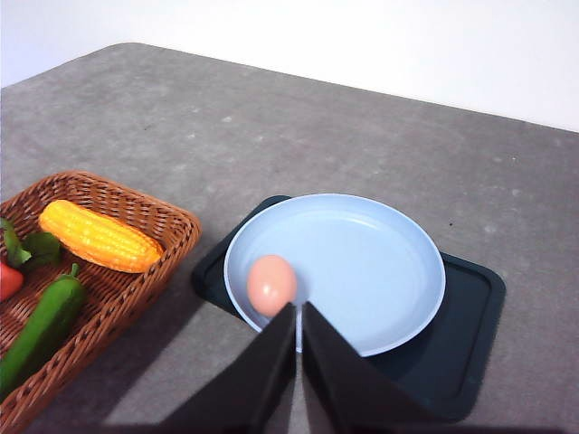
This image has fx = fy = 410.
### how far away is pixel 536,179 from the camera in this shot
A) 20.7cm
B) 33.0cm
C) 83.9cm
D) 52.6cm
D) 52.6cm

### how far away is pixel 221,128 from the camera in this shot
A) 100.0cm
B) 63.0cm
B) 63.0cm

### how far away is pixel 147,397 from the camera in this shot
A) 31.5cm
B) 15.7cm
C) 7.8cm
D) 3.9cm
A) 31.5cm

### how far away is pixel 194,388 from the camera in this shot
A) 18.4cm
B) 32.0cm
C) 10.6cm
B) 32.0cm

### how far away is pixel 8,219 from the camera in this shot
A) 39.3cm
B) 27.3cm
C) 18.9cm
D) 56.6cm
A) 39.3cm

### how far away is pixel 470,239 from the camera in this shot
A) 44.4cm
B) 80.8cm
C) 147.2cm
A) 44.4cm

